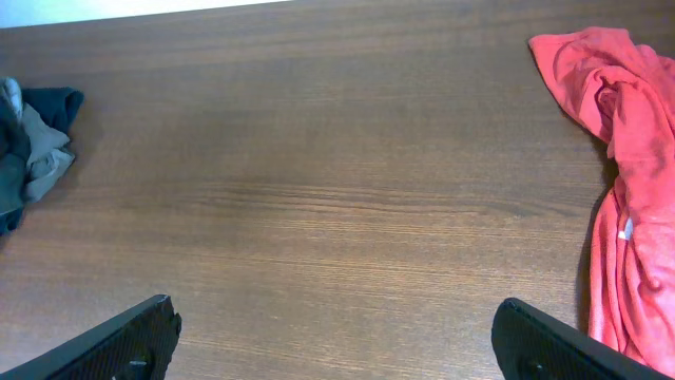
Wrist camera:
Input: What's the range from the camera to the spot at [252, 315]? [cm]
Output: About 39.7 cm.
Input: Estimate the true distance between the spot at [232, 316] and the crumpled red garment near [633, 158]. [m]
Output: About 0.488 m.
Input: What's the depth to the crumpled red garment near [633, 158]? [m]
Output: About 0.377 m.
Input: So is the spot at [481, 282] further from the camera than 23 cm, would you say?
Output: Yes.
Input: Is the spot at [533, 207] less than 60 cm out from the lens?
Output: Yes.
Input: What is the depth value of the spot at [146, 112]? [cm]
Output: About 57.0 cm.
